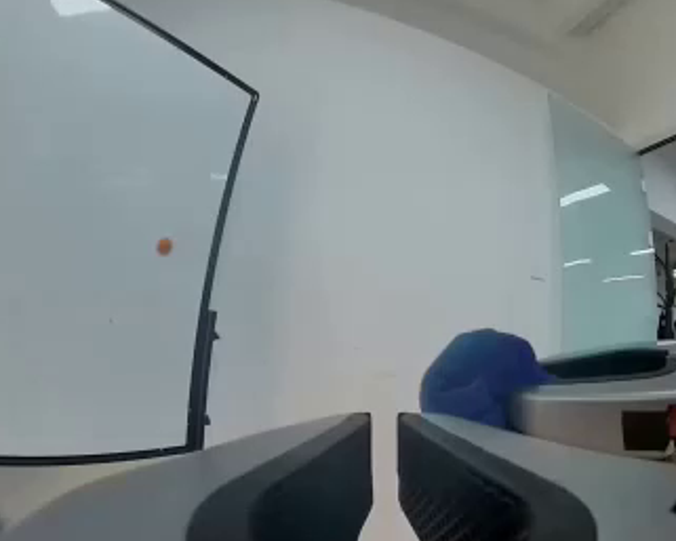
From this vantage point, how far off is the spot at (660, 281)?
That's 140.6 centimeters.
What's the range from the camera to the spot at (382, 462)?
I'd estimate 102.2 centimeters.
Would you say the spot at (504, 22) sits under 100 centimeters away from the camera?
Nope.
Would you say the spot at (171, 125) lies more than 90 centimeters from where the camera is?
Nope.
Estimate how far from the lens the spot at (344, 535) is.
8.5 centimeters.
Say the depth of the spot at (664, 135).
The depth is 119.6 centimeters.
